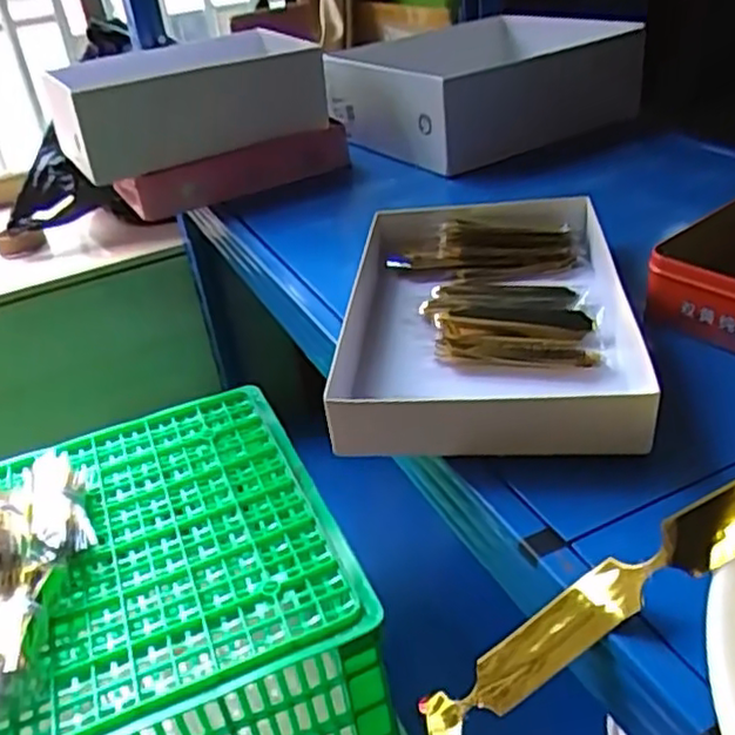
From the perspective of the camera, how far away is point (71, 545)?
0.77 m

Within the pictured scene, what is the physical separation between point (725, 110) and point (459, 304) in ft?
4.19

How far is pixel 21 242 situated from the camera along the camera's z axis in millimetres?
1331

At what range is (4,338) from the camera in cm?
127.3

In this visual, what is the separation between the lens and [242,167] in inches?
38.00

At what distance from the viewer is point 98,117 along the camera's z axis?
0.85 metres

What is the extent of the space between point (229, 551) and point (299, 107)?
568mm

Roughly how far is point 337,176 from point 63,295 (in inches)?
21.38

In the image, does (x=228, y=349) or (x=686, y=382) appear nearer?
(x=686, y=382)

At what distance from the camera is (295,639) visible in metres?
0.67

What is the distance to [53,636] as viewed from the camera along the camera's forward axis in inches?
28.58

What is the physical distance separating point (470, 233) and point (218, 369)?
79.2 centimetres

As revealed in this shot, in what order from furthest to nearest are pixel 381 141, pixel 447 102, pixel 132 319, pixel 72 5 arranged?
pixel 72 5
pixel 132 319
pixel 381 141
pixel 447 102

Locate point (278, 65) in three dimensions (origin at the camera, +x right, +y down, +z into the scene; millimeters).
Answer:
(-110, -376, 921)

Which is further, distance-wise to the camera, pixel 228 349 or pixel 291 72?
pixel 228 349

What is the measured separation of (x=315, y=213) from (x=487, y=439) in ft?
1.69

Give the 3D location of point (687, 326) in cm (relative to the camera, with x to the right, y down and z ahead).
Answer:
(24.8, -3.1, 57.3)

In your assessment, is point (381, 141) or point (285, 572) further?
point (381, 141)

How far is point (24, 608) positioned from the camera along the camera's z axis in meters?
0.67

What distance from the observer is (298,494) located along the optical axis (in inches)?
32.82

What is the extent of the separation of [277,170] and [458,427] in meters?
0.63

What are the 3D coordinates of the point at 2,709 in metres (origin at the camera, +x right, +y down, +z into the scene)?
(-0.312, 0.293, 0.634)

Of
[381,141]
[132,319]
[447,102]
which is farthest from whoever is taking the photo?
[132,319]
